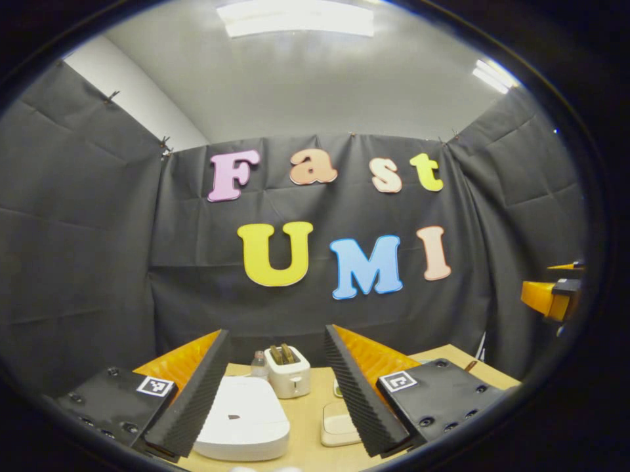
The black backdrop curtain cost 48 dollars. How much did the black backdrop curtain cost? The black backdrop curtain cost 48 dollars.
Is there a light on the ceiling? Yes, there is a light on the ceiling.
Estimate the distance from the camera to the white toaster located at [287, 372]. Approximately 57 centimetres.
Which one's further back, the small bottle located at [259, 364] or the spot at pixel [357, 136]? The spot at pixel [357, 136].
What's the depth of the spot at pixel [333, 102] in this frame? Approximately 219 centimetres.
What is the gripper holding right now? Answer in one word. Nothing
Which one is closer up, the spot at pixel [109, 259] or the spot at pixel [288, 115]? The spot at pixel [109, 259].
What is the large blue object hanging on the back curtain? It is a letter M.
